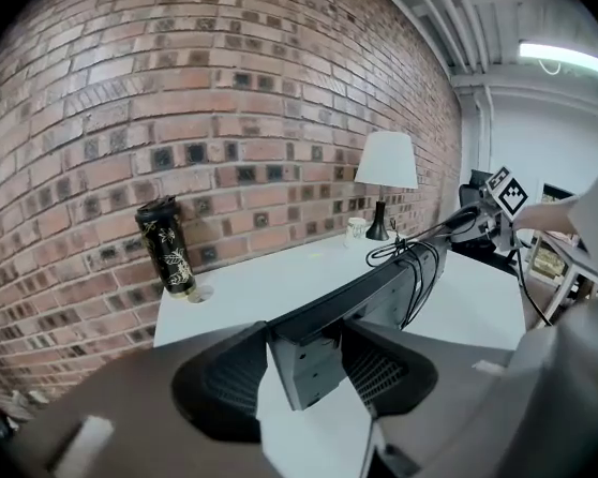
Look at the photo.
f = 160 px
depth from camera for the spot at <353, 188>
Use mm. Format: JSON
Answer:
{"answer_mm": 593}
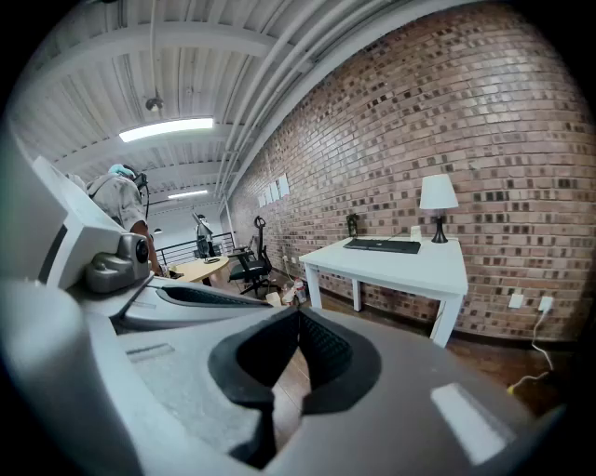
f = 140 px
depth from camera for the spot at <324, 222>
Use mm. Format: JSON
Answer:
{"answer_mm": 1470}
